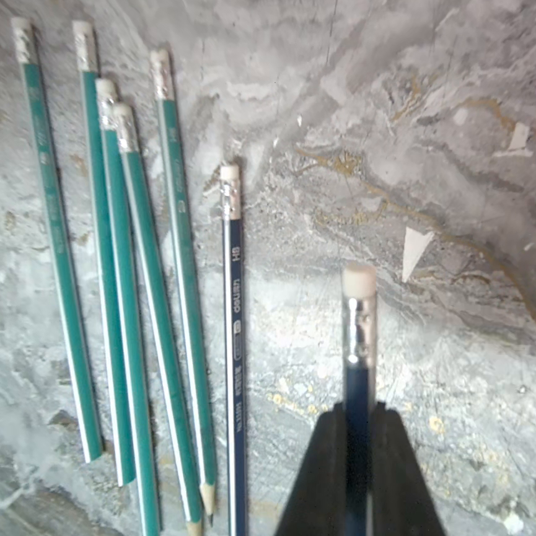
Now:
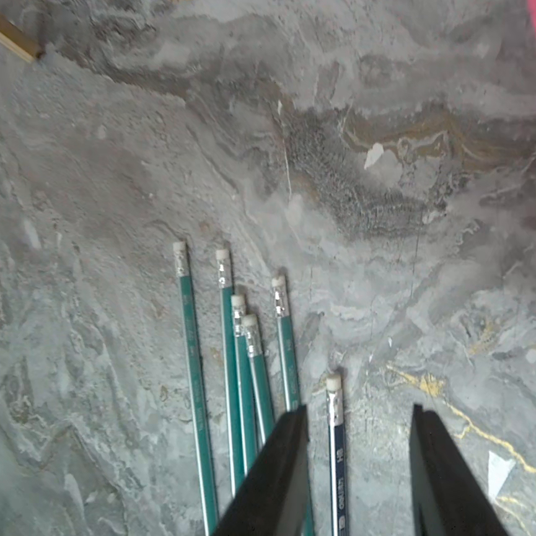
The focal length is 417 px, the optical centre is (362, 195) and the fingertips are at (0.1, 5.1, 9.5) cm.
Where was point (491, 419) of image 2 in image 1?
[411, 192]
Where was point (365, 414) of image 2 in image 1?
[268, 207]
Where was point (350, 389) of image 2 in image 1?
[250, 181]
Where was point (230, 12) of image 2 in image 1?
out of view
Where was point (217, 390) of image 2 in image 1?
[82, 206]
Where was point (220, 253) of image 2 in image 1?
[80, 28]
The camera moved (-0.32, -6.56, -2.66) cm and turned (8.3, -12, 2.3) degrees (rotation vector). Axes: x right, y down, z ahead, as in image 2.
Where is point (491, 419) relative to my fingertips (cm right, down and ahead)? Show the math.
Same point in image 1: (411, 192)
Lens distortion: small, but non-square pixels can throw off triangulation
Estimated depth ≈ 16.8 cm
Right of the camera ≈ 5.2 cm
Down from the camera ≈ 8.4 cm
From the fingertips = (right, down, depth) − fingertips = (5.2, 8.4, 16.8) − (0.1, 5.1, 9.5) = (5.1, 3.3, 7.3) cm
Is that point where the fingertips would close? no
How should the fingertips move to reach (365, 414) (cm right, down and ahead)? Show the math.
Same point in image 1: (268, 207)
Lens distortion: small, but non-square pixels can throw off triangulation
Estimated depth ≈ 19.4 cm
Right of the camera ≈ 0.1 cm
Down from the camera ≈ 9.5 cm
From the fingertips = (right, down, depth) − fingertips = (0.1, 9.5, 19.4) − (0.1, 5.1, 9.5) = (0.0, 4.4, 9.9) cm
Is that point where the fingertips would close? no
